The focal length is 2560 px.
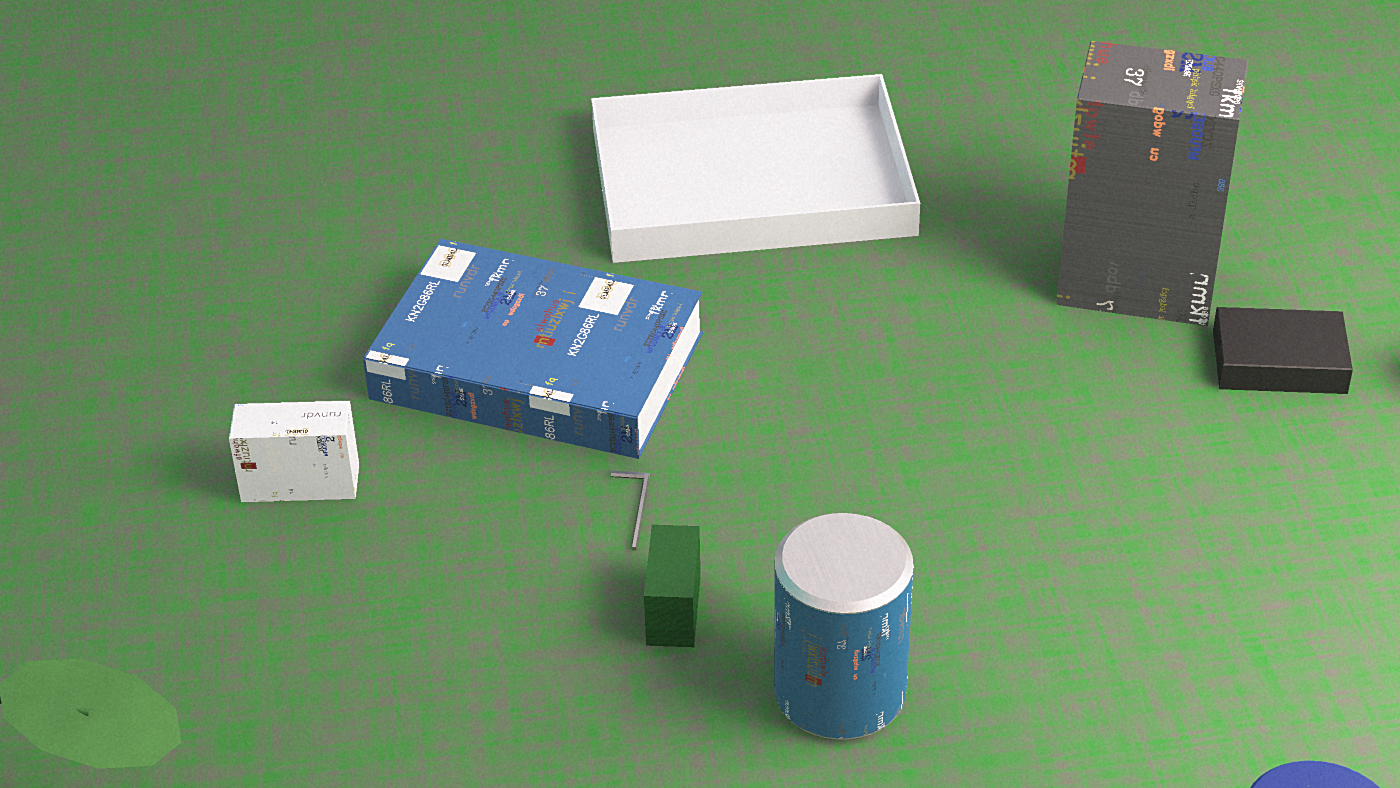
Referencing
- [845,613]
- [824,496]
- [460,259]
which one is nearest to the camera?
[845,613]

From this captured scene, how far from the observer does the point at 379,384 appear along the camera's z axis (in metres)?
1.612

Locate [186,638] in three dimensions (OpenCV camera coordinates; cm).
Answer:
(-29.6, 14.1, 147.5)

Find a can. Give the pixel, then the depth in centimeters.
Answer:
[842,625], 134.4 centimeters

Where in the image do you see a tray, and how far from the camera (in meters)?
(752, 168), 1.792 meters

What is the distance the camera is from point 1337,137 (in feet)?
5.944

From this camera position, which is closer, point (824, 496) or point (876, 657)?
point (876, 657)

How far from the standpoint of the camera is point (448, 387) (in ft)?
5.227

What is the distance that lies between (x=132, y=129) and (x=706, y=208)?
1.402ft

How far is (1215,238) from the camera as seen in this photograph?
5.294ft

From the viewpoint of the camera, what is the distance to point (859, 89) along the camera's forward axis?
1834 mm

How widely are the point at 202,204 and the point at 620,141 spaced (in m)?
0.296

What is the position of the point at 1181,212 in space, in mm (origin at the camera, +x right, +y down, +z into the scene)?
(303, -114, 1607)

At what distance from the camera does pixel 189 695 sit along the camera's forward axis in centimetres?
144.3

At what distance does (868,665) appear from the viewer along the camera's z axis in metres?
1.368

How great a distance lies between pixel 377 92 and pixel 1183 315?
614mm

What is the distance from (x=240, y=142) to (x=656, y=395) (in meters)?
0.423

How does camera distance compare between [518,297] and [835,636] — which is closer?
[835,636]

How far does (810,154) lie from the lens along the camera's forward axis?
1.803 metres
